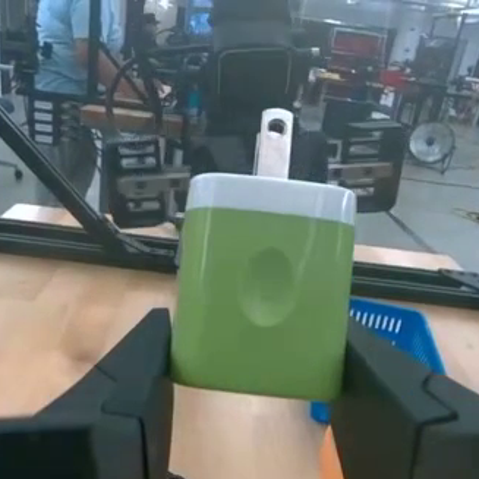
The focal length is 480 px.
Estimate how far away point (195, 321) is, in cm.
8.0
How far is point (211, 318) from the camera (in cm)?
8.0
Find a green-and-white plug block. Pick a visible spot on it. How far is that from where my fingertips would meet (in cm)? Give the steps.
Where the fingertips would meet: at (258, 342), depth ≈ 10.9 cm
Green-and-white plug block: at (265, 286), depth ≈ 8.0 cm
Forward = object depth - fingertip depth = 8.0 - 10.9 = -2.9 cm
Right of the fingertips ≈ -0.2 cm
Down from the fingertips ≈ -1.4 cm
Total distance = sqrt(forward^2 + right^2 + down^2) = sqrt((-2.9)^2 + (-0.2)^2 + (-1.4)^2) = 3.2 cm
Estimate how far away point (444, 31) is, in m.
4.295
